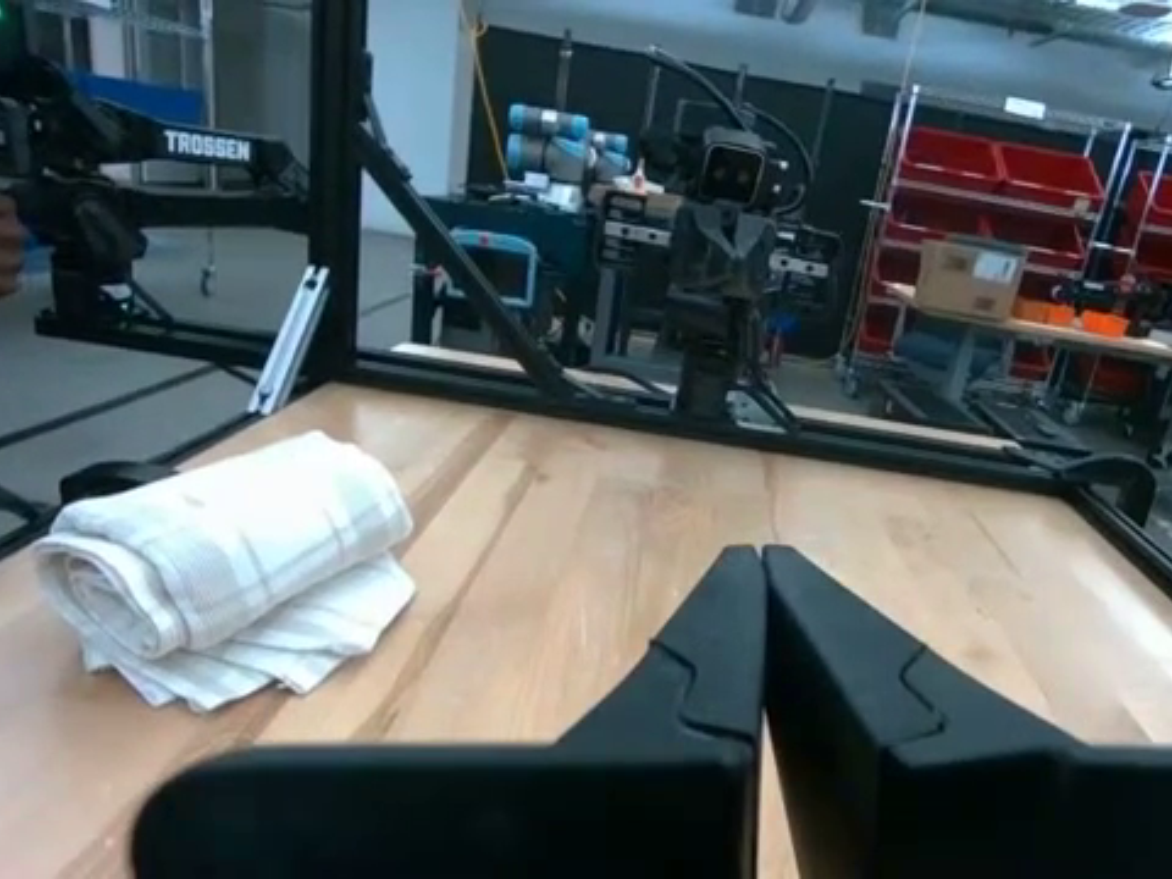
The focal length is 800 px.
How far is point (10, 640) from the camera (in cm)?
35.0
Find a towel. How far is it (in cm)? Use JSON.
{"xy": [225, 582], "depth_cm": 32.9}
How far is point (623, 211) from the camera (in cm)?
60.1
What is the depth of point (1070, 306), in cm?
313.3
